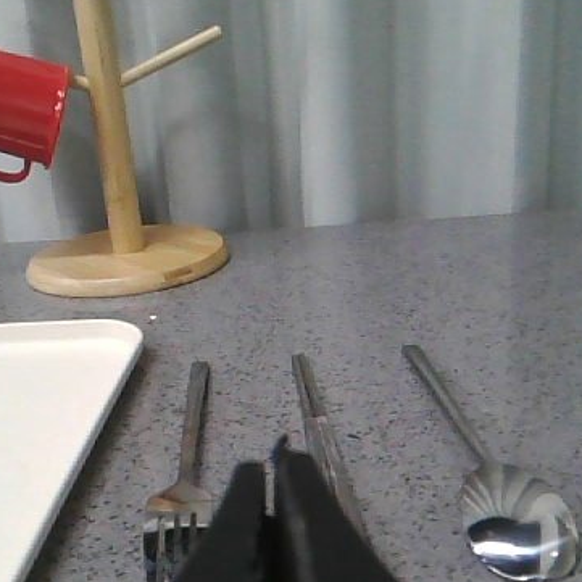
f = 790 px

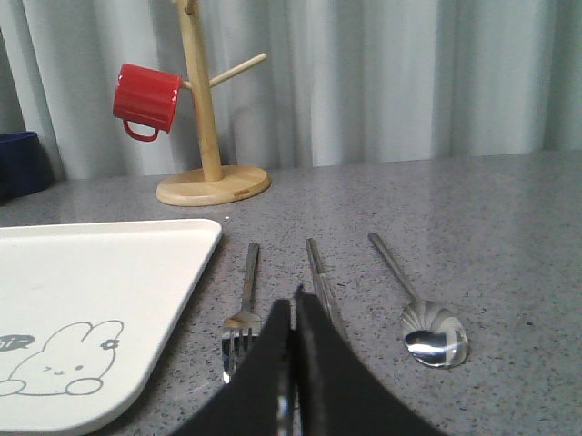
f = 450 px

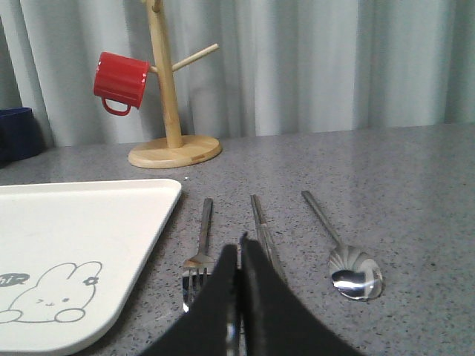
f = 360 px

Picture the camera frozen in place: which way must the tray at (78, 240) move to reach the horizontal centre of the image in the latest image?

Right.

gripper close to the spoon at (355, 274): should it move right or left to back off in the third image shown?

Left.

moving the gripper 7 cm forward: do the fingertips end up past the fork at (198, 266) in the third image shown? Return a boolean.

False

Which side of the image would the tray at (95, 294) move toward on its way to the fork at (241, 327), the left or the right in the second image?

Right.

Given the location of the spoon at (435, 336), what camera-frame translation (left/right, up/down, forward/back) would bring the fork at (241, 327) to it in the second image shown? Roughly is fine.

Right by 12 cm; down by 1 cm; forward by 1 cm.

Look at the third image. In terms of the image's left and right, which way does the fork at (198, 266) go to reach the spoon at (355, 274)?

Right.

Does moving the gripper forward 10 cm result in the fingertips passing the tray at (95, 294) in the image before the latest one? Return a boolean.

False

